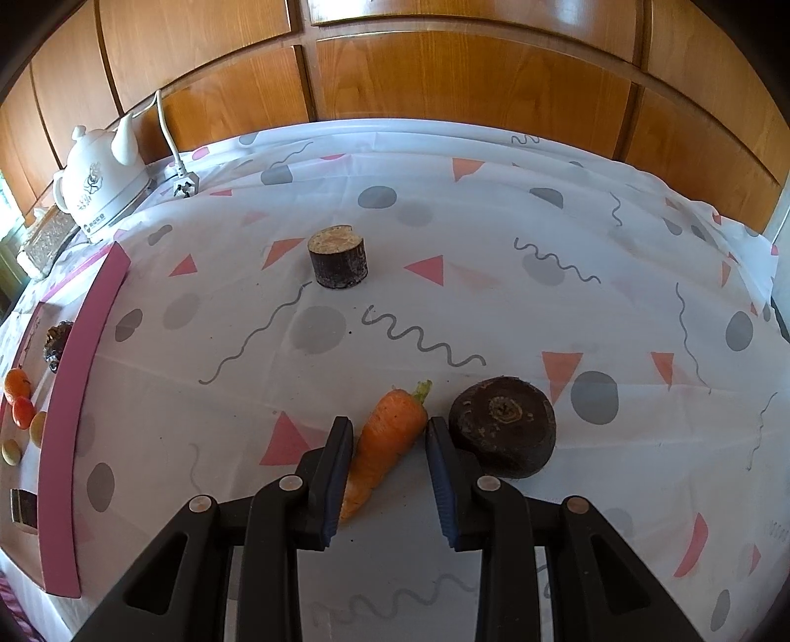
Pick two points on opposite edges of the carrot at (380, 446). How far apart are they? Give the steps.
Actual size ≈ 1.8 cm
Endpoints: (361, 433), (398, 459)
Apparent size = √((398 − 361)² + (459 − 433)²) = 45 px
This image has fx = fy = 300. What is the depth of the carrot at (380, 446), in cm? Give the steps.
Depth = focal length × actual size / apparent size = 300 × 1.8 / 45 = 12.0 cm
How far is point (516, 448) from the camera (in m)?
0.10
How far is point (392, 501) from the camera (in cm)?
10.9
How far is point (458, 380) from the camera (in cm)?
13.7
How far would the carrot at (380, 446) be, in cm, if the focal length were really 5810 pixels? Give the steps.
Depth = focal length × actual size / apparent size = 5810 × 1.8 / 45 = 232.4 cm
